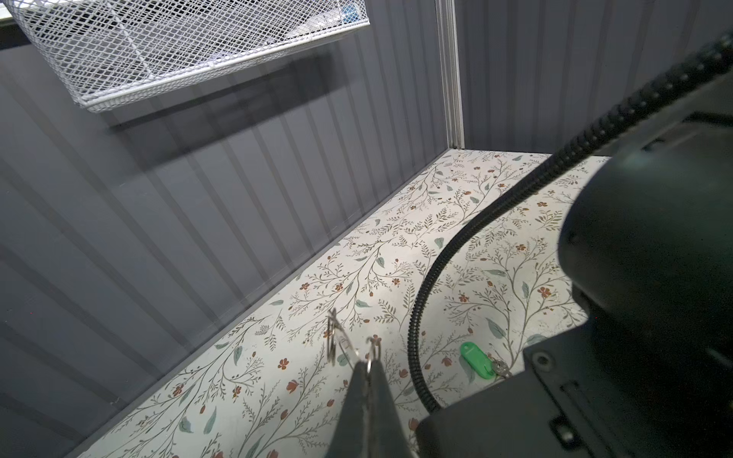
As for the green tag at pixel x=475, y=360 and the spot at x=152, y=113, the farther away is the spot at x=152, y=113.
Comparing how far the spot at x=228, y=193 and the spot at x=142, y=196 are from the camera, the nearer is the spot at x=142, y=196.
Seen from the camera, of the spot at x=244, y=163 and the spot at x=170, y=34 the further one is the spot at x=244, y=163.
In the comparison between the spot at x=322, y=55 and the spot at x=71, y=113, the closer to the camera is the spot at x=71, y=113.
